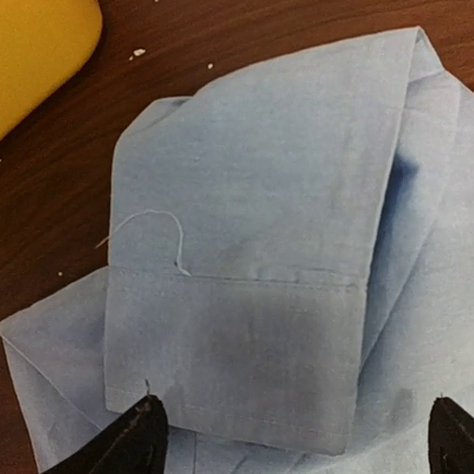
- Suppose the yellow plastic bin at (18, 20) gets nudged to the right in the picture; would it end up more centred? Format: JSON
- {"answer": "yes"}
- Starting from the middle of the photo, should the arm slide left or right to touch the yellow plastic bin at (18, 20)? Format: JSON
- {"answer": "left"}
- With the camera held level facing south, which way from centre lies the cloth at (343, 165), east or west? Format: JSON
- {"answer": "west"}
